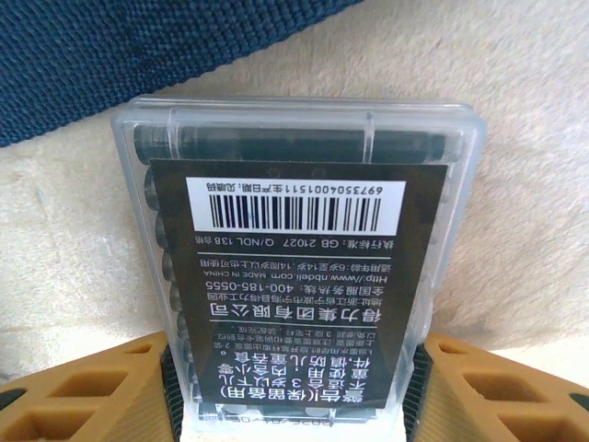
| black barcode label position in the image | (294, 230) |
| depth reading for the surface at (236, 245) | 6.2 cm. |
| the dark backpack strap at (138, 65) camera distance | 5.7 cm. |
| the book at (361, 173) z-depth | Book not visible. |
